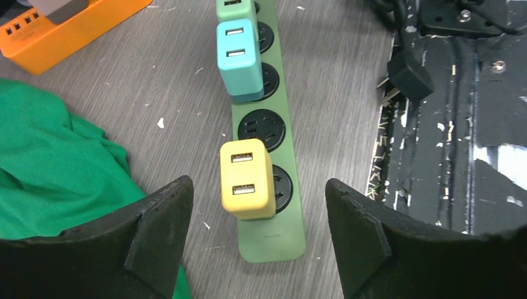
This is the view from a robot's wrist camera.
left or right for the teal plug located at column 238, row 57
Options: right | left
left
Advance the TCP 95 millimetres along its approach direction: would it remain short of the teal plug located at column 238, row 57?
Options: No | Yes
No
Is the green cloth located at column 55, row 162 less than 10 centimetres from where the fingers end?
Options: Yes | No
No
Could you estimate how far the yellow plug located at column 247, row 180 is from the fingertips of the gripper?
0.8 centimetres
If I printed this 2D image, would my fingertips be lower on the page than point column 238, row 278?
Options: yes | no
no
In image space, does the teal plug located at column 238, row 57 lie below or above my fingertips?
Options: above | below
above
